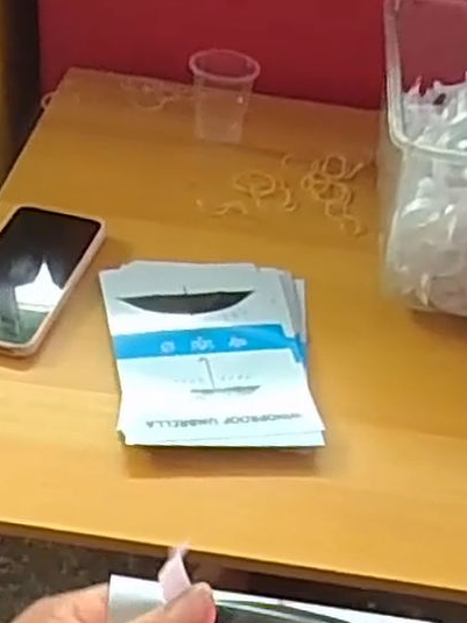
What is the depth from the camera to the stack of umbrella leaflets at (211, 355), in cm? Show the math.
Edges: (112, 351), (306, 351)
True size across the view: about 13.1 cm
Size in pixels = 306 - 112 = 194 px
Focal length: about 860 px
Depth = focal length * true size / size in pixels = 860 * 13.1 / 194 = 58.1 cm
